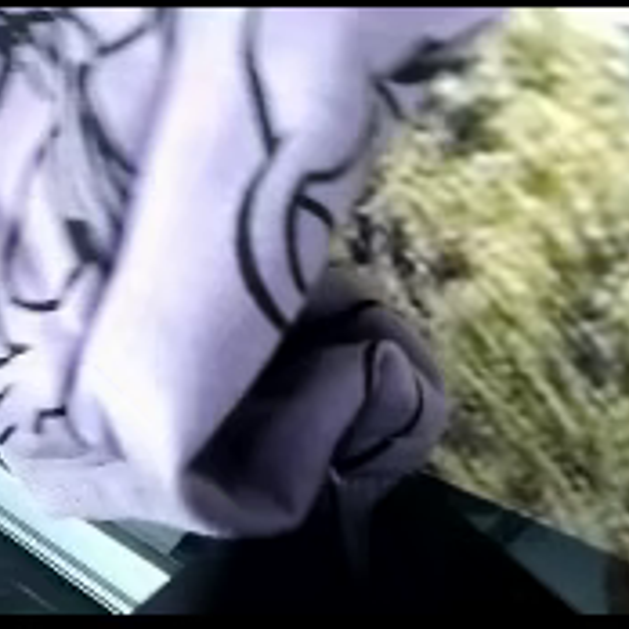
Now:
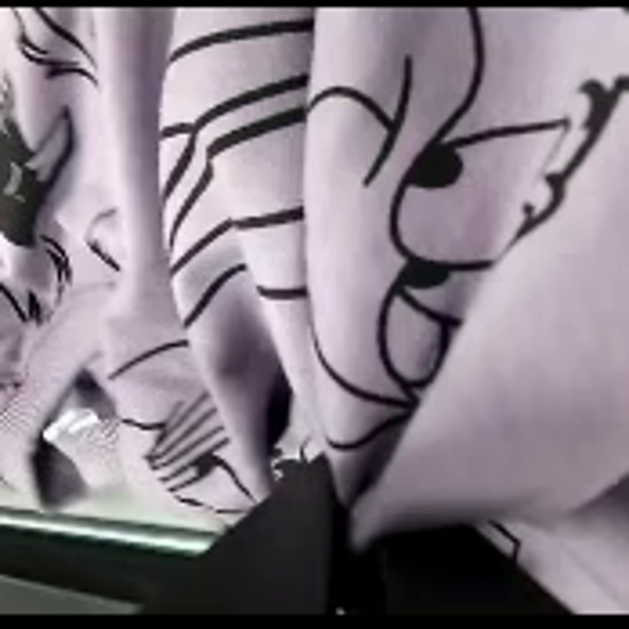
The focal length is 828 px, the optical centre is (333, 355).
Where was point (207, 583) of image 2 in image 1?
on the gripper
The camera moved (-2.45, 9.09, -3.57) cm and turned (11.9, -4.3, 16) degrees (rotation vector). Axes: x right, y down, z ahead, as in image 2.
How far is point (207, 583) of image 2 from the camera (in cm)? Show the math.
Match in image 1: it moves with the camera, so can't triangulate
Depth ~ 12.8 cm
